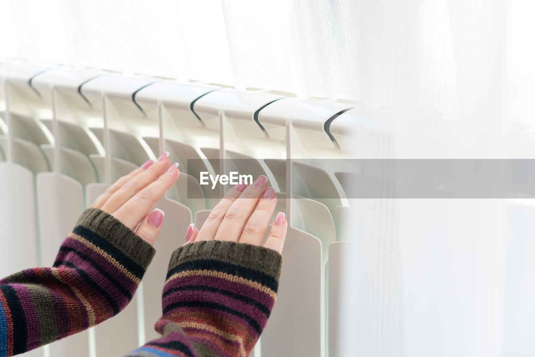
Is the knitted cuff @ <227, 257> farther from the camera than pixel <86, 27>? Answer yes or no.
No.

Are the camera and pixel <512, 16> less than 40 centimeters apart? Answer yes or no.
No.

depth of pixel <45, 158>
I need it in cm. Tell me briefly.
98.4 centimeters or so.

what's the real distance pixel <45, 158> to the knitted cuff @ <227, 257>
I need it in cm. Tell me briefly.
Looks like 42.3 centimeters.

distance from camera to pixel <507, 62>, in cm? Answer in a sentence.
That's 57.8 centimeters.

